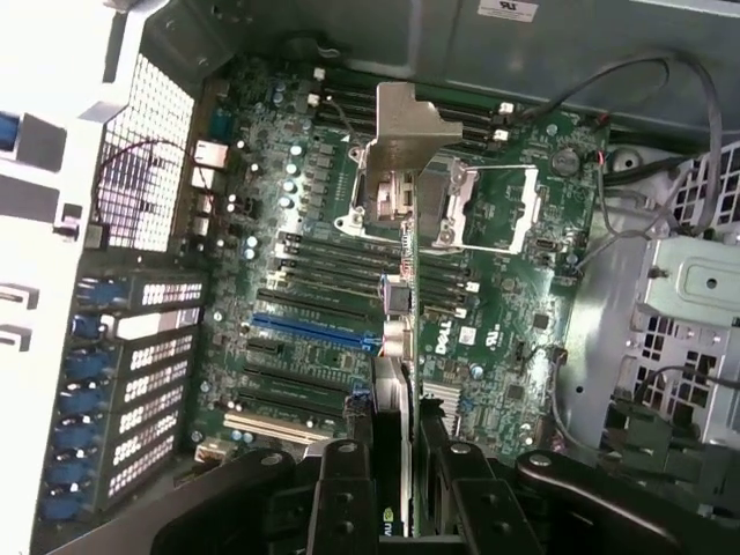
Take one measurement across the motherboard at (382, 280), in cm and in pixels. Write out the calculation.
Real size ≈ 30.4 cm
Edge pixels: (185, 247), (570, 312)
Apparent size = √((570 - 185)² + (312 - 247)²) = 390 px
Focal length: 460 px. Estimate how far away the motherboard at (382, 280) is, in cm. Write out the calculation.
Distance = focal length · real size / apparent size = 460 · 30.4 / 390 = 35.9 cm
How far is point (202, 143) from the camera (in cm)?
33.6
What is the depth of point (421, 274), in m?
0.356
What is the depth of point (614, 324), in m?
0.364
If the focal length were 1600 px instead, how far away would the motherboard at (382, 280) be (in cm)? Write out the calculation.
Distance = focal length · real size / apparent size = 1600 · 30.4 / 390 = 124.7 cm
